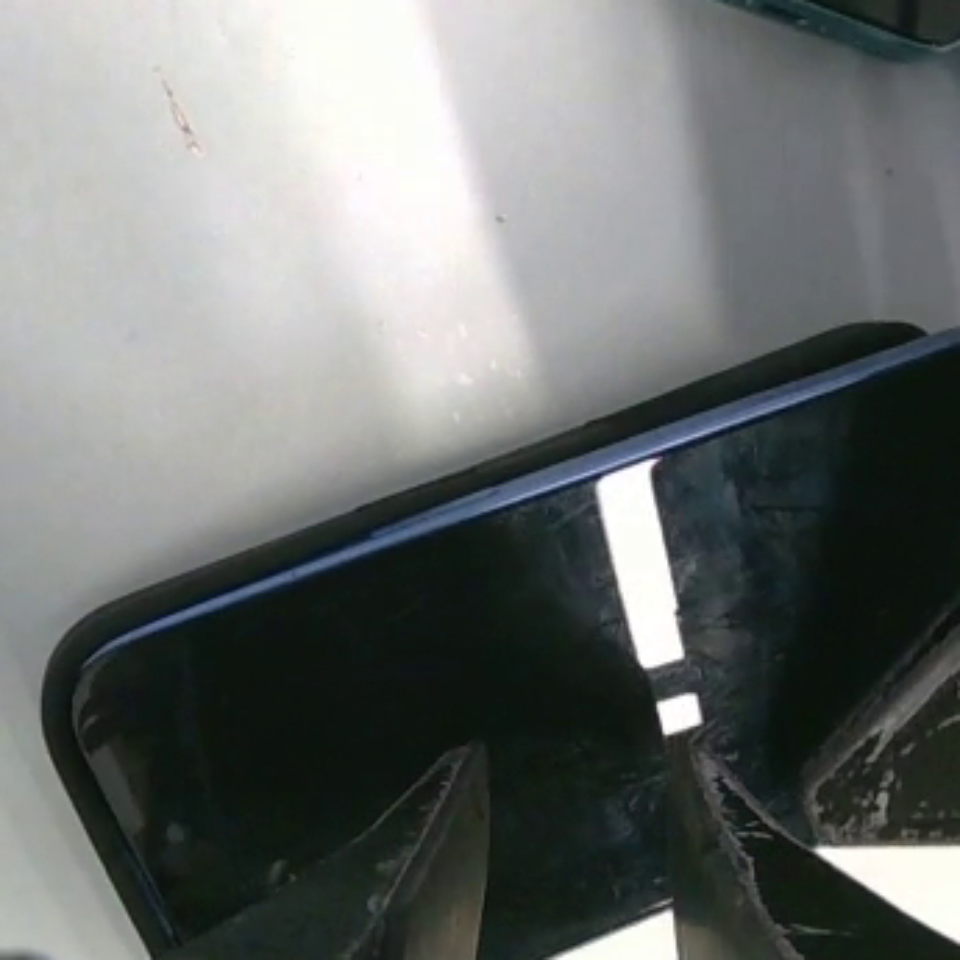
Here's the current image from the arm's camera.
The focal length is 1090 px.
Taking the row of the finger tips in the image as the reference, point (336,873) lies below it.
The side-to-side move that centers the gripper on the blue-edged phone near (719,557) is 22 mm right.
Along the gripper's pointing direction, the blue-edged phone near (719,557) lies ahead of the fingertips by 28 mm.
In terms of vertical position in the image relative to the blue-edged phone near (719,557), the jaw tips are further down.
